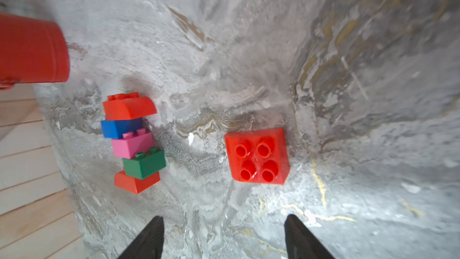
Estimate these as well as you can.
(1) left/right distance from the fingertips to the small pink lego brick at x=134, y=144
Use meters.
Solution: Left 0.100 m
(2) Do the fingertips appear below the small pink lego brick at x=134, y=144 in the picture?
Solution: Yes
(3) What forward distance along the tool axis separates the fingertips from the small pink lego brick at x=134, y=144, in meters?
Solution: 0.099 m
